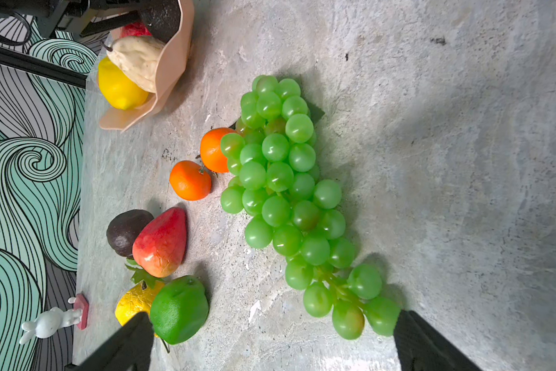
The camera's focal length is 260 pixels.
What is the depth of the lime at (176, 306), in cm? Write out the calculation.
Physical size ~ 5.2 cm
Endpoints: (159, 291), (200, 327)
Size in pixels = sqrt((200 - 159)**2 + (327 - 291)**2) = 55 px
Depth = focal length * physical size / size in pixels = 260 * 5.2 / 55 = 24.6 cm
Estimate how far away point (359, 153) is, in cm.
18.0
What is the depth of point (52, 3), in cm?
22.7
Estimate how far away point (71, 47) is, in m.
0.728
